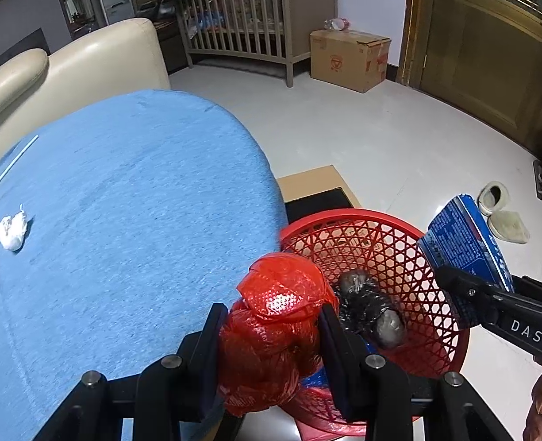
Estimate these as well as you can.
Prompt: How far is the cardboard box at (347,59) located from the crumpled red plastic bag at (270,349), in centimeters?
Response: 193.4

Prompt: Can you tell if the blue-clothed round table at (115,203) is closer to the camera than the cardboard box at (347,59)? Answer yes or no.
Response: yes

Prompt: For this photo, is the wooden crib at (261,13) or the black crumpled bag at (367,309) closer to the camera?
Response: black crumpled bag

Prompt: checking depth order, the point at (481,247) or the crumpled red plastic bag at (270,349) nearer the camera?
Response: crumpled red plastic bag at (270,349)

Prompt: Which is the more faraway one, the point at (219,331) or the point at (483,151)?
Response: point at (483,151)

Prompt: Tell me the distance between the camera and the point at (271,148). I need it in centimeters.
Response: 132.3

